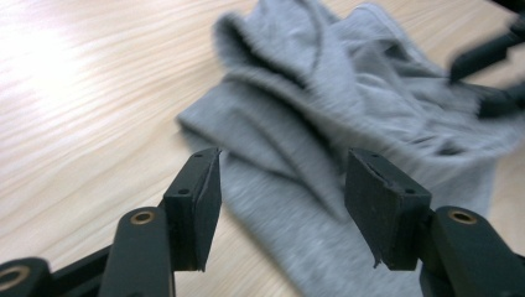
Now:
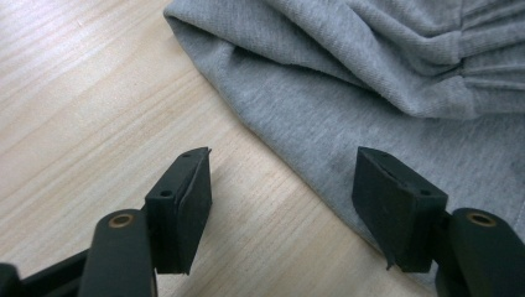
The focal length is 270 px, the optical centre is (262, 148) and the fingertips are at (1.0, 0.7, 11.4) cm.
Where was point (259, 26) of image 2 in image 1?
[250, 141]
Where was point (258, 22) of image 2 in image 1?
[249, 138]
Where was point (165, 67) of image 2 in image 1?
[171, 157]
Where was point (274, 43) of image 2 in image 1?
[260, 154]
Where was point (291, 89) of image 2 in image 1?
[269, 189]
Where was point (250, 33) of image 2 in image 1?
[243, 145]
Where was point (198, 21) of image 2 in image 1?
[204, 132]
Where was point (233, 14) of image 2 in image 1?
[231, 129]
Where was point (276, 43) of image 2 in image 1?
[261, 154]
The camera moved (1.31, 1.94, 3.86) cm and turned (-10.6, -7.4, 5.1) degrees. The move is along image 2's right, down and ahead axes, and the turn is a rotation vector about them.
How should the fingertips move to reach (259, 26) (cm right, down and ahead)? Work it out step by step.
Same point in image 1: (250, 141)
Lens distortion: small
Without the rotation = (250, 141) rotated by (10.6, 7.4, -5.1) degrees = (282, 90)
Shift in y = 90 - 26 = 64 px
Pixels from centre = 90 - 148 = -58 px
Depth = (focal length × move down - pixels from centre × move ahead) / shift = (270 × 1.94 - (-58) × 3.86) / 64 = (523.8 - (-223.88)) / 64 = 747.68 / 64 = 11.7 cm
Right of the camera = (x - centre x) × depth / focal length = (259 - 262) × 11.7 / 270 = -0.1 cm
Down from the camera = (y - centre y) × depth / focal length = (26 - 148) × 11.7 / 270 = -5.3 cm
Offset = (right, down, depth) - fingertips = (-0.1, -5.3, 11.7) - (1.0, 0.7, 11.4) = (-1.1, -6.0, 0.3) cm
Between the fingers? no
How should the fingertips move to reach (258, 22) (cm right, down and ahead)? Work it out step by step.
Same point in image 1: (249, 138)
Lens distortion: small
Without the rotation = (249, 138) rotated by (10.6, 7.4, -5.1) degrees = (281, 87)
Shift in y = 87 - 22 = 65 px
Pixels from centre = 87 - 148 = -61 px
Depth = (focal length × move down - pixels from centre × move ahead) / shift = (270 × 1.94 - (-61) × 3.86) / 65 = (523.8 - (-235.46)) / 65 = 759.26 / 65 = 11.7 cm
Right of the camera = (x - centre x) × depth / focal length = (258 - 262) × 11.7 / 270 = -0.2 cm
Down from the camera = (y - centre y) × depth / focal length = (22 - 148) × 11.7 / 270 = -5.5 cm
Offset = (right, down, depth) - fingertips = (-0.2, -5.5, 11.7) - (1.0, 0.7, 11.4) = (-1.2, -6.2, 0.3) cm
Between the fingers? no
